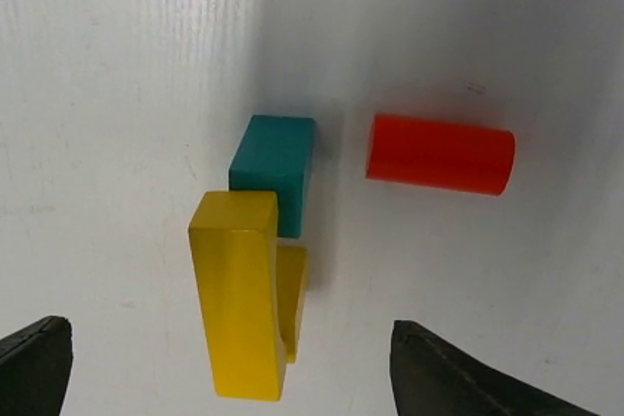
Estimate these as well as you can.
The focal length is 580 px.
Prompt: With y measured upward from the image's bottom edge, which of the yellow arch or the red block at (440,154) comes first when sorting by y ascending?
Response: the yellow arch

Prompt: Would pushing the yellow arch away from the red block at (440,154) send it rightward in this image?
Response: no

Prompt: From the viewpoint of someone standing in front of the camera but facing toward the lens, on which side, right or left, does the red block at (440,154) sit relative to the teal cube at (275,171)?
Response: left

